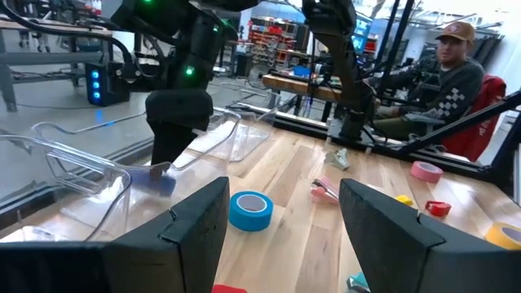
left/right distance from the fingertips to the blue tape roll near <250, 203>
1. 3 cm to the right
2. 3 cm to the left
2
how far away is the blue tape roll near <250, 203> from the camera in this shot
1. 76 cm
2. 18 cm
3. 37 cm
3
